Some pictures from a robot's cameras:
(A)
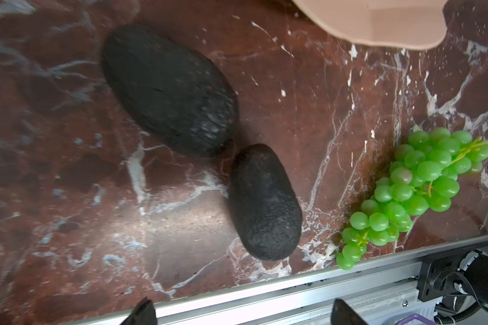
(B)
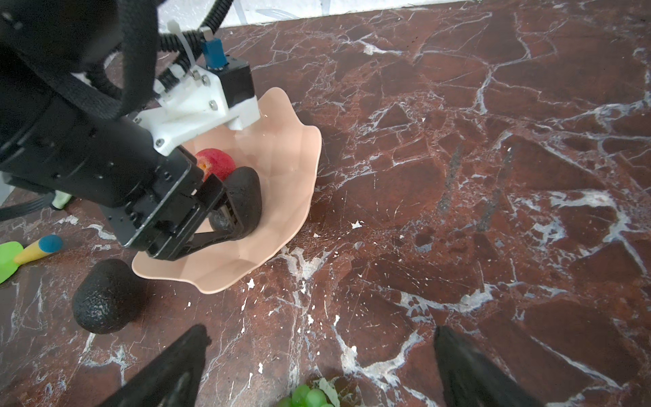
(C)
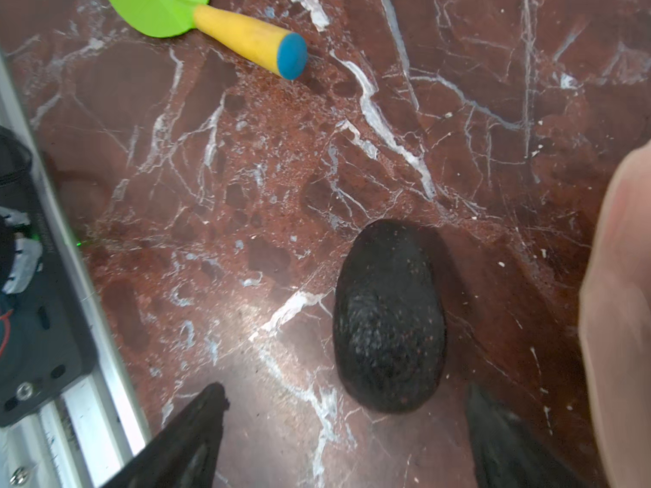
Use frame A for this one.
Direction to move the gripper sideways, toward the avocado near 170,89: left.
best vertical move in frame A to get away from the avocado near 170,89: down
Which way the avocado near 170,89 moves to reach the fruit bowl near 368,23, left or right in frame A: right.
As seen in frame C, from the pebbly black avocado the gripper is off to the left.
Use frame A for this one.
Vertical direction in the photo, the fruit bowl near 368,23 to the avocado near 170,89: down.
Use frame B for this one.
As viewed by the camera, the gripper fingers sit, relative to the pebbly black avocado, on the right.
